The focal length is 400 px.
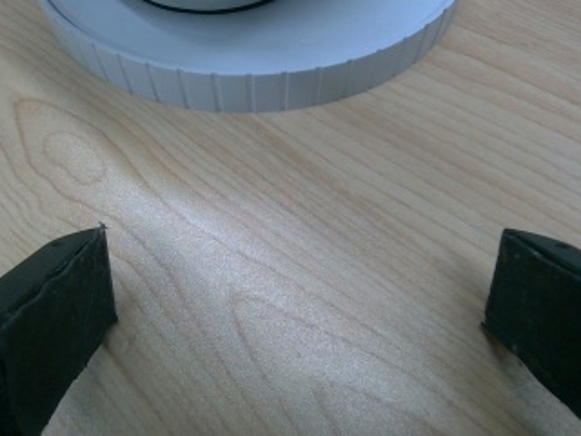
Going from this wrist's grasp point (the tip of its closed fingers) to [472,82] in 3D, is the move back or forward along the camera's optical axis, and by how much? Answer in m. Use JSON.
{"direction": "forward", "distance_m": 0.022}

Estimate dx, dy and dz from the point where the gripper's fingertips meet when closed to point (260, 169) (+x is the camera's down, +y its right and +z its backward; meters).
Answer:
(-0.023, -0.010, -0.002)

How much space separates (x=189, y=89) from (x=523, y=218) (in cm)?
10.2

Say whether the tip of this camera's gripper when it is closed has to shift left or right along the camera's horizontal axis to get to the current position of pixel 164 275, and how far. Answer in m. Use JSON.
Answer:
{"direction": "left", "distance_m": 0.034}

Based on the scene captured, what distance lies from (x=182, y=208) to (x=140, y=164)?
0.020m

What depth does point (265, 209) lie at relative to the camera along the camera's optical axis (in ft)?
0.357

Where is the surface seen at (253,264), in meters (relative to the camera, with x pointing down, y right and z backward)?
(0.012, -0.010, -0.102)

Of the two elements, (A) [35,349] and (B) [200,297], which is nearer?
(A) [35,349]

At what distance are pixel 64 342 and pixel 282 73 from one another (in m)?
0.087

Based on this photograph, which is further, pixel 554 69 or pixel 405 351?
pixel 554 69

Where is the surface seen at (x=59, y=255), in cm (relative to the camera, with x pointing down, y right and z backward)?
(0.7, -4.2, -6.9)

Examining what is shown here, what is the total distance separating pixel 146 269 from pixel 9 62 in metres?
0.095

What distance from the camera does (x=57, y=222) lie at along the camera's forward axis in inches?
4.08

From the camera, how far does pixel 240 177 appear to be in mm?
113

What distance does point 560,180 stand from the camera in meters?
0.118

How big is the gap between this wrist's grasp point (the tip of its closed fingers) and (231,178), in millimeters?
27

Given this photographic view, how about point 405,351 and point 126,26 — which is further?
point 126,26

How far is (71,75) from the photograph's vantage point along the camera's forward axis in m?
0.128

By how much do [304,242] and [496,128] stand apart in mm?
72

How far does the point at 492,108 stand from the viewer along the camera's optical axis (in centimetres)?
13.0

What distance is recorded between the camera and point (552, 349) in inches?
2.93

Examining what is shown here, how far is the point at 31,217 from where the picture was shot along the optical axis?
0.104 metres

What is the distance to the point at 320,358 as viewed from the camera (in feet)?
0.302

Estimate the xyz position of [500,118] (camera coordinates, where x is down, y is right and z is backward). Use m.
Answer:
(-0.031, 0.065, -0.128)

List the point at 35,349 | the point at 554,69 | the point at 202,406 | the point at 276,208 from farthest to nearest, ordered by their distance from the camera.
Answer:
the point at 554,69 > the point at 276,208 > the point at 202,406 > the point at 35,349

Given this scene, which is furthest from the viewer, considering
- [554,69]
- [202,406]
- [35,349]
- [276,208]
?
[554,69]

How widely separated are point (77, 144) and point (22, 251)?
36 mm
